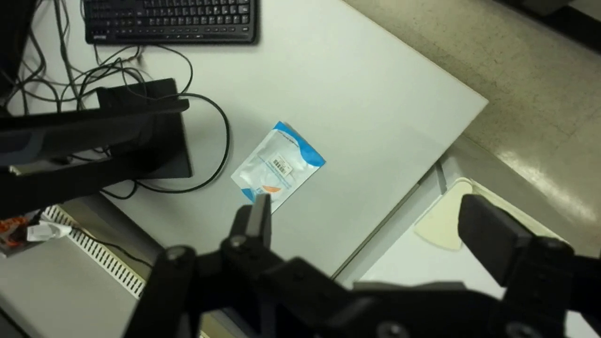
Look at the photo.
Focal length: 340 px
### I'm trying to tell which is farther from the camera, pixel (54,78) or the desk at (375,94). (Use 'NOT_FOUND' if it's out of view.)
pixel (54,78)

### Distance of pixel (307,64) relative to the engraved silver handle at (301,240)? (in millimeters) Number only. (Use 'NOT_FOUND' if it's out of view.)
NOT_FOUND

